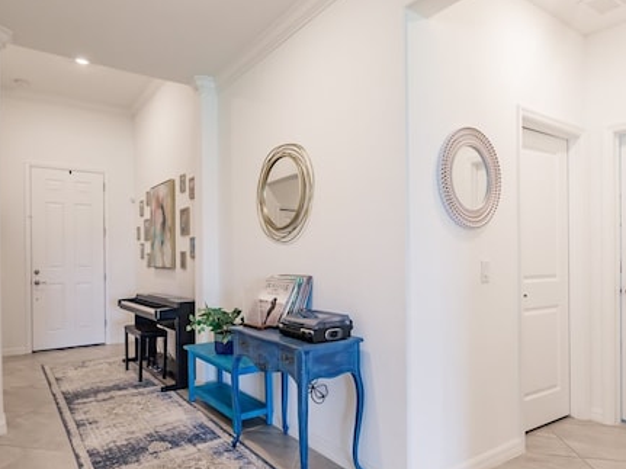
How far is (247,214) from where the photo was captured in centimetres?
320

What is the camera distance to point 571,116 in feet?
10.4

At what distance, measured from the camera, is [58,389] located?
3345 mm

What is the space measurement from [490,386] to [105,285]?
15.3 feet

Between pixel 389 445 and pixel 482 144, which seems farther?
pixel 482 144

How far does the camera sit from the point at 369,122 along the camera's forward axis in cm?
223

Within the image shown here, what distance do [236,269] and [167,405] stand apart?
3.89 ft

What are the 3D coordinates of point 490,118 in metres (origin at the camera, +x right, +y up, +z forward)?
(0.97, 0.64, 2.52)

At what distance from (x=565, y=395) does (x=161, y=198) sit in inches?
163

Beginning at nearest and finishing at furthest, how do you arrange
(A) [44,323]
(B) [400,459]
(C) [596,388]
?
(B) [400,459]
(C) [596,388]
(A) [44,323]

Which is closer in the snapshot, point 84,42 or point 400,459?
point 400,459

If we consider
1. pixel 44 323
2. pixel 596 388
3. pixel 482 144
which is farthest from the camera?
pixel 44 323

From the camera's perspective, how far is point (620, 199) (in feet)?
10.5

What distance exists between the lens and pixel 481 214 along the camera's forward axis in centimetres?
239

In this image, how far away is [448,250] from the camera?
2220 millimetres

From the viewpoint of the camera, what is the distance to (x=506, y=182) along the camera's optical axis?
2607mm

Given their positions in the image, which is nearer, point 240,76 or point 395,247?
point 395,247

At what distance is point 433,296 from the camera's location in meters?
2.13

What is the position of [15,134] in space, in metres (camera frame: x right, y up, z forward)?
(-3.51, 1.18, 4.66)

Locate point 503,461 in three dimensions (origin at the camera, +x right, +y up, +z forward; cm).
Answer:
(106, -128, 244)

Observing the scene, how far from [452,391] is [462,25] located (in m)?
1.90

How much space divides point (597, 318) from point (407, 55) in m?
2.40

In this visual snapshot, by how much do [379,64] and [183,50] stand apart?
163cm
